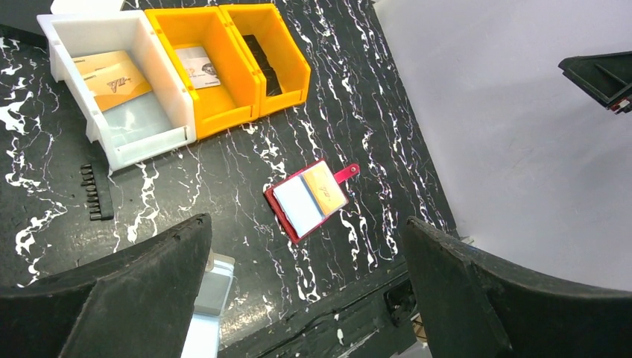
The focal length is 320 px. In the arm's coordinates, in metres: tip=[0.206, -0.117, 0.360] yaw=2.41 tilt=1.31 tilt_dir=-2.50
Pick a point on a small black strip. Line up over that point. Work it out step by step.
Small black strip: at (93, 192)
Spot straight below the gripper: (147, 274)
Offset right in the image ≈ -0.080 m
Offset up in the image ≈ 0.095 m
Image right, in the arm's axes = (cos(yaw), sin(yaw)) = (cos(2.41), sin(2.41)) = (-0.744, 0.668)
Image up, in the arm's axes = (-sin(yaw), cos(yaw)) = (-0.668, -0.744)
Move = offset right * image right + offset up * image up = -0.080 * (-0.744, 0.668) + 0.095 * (-0.668, -0.744) = (-0.004, -0.124) m
Goal = tip + move = (0.206, -0.117) + (-0.004, -0.124) = (0.202, -0.241) m
Distance to move = sqrt((-0.004)^2 + (-0.124)^2) = 0.124 m
Lined up already (within 0.02 m)? 0.124 >= 0.02, so no
